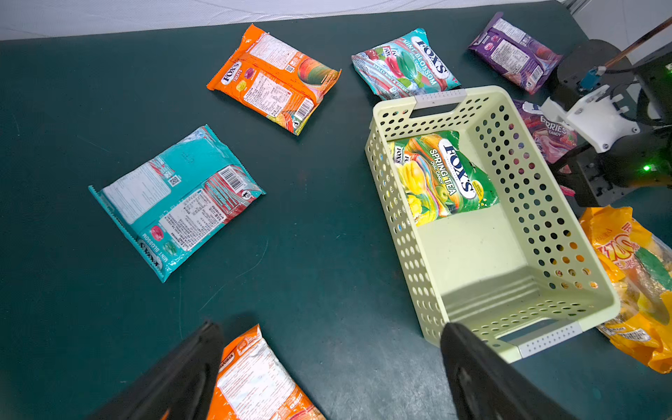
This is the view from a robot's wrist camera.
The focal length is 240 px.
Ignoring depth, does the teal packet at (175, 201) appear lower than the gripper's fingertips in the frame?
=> No.
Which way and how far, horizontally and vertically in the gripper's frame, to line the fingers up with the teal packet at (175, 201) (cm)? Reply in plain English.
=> To line the gripper up with the teal packet at (175, 201) in its own frame, it should move 19.1cm to the left and 3.9cm down.
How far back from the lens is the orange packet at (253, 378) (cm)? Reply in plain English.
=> The camera depth at the orange packet at (253, 378) is 24.2cm.
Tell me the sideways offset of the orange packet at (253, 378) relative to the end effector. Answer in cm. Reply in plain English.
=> For the fingers to line up with the orange packet at (253, 378), the hand should shift 8.1cm to the left.
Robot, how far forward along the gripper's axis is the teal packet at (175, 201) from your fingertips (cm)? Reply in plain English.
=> Depth-wise, along the approach, the teal packet at (175, 201) lies in front of the fingers by 19.5cm.
